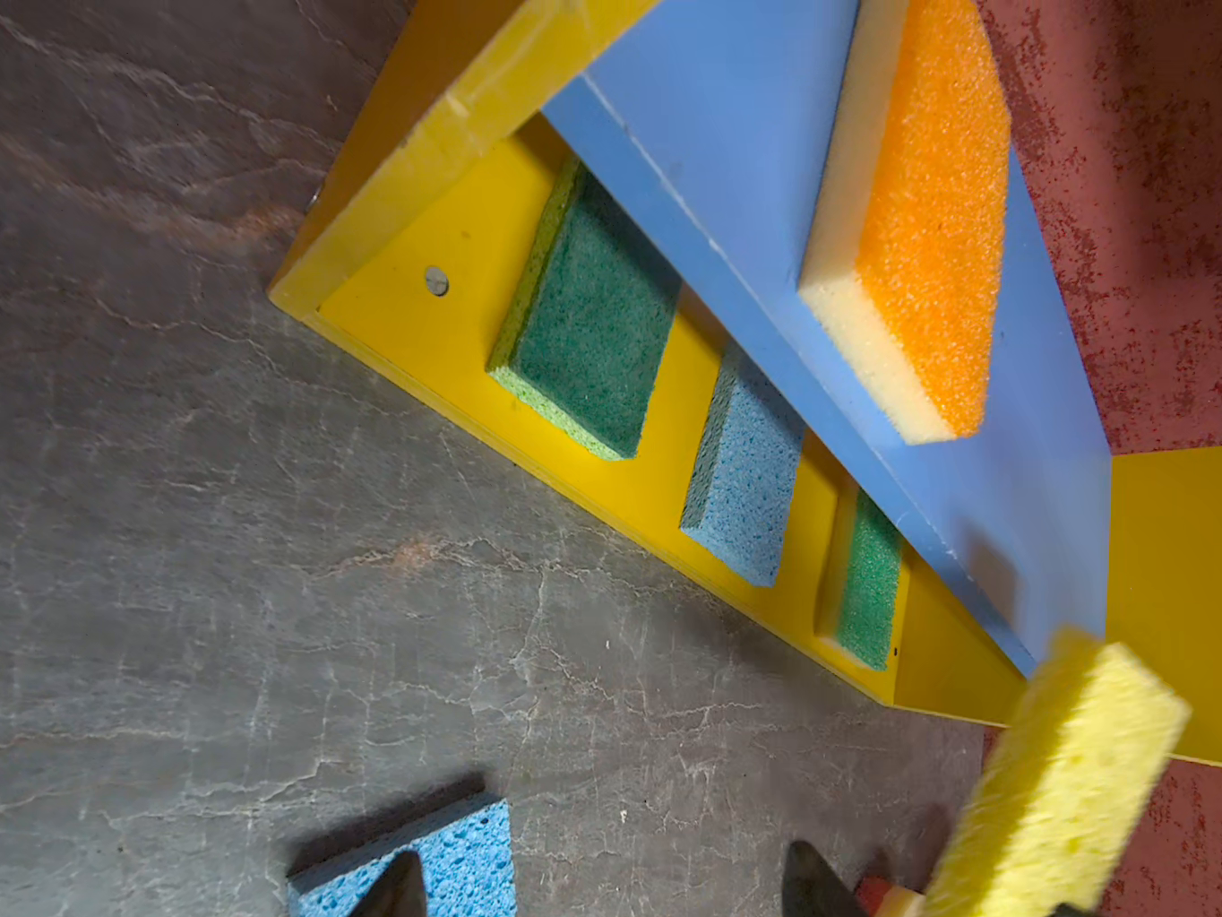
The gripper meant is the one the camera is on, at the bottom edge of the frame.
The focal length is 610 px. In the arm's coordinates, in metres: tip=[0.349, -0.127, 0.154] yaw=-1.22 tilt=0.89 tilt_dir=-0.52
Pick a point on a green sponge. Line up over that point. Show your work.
Green sponge: pixel (584, 333)
Spot straight below the gripper: (293, 721)
Offset right in the image ≈ 0.096 m
Offset up in the image ≈ 0.136 m
Image right, in the arm's axes = (cos(yaw), sin(yaw)) = (cos(-1.22), sin(-1.22)) = (0.344, -0.939)
Image up, in the arm's axes = (-sin(yaw), cos(yaw)) = (0.939, 0.344)
Move = offset right * image right + offset up * image up = 0.096 * (0.344, -0.939) + 0.136 * (0.939, 0.344) = (0.161, -0.043) m
New position = tip + move = (0.349, -0.127) + (0.161, -0.043) = (0.510, -0.170) m
Distance to move = sqrt(0.161^2 + (-0.043)^2) = 0.167 m
Lined up before the move (within 0.02 m)? 0.167 >= 0.02, so no
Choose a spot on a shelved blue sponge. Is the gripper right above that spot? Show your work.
Shelved blue sponge: pixel (751, 442)
Spot straight below the gripper: (293, 721)
Offset right in the image ≈ 0.223 m
Offset up in the image ≈ 0.113 m
Image right, in the arm's axes = (cos(yaw), sin(yaw)) = (cos(-1.22), sin(-1.22)) = (0.344, -0.939)
Image up, in the arm's axes = (-sin(yaw), cos(yaw)) = (0.939, 0.344)
Move = offset right * image right + offset up * image up = 0.223 * (0.344, -0.939) + 0.113 * (0.939, 0.344) = (0.183, -0.171) m
New position = tip + move = (0.349, -0.127) + (0.183, -0.171) = (0.532, -0.298) m
Distance to move = sqrt(0.183^2 + (-0.171)^2) = 0.250 m
Lined up (within 0.02 m)? 0.250 >= 0.02, so no
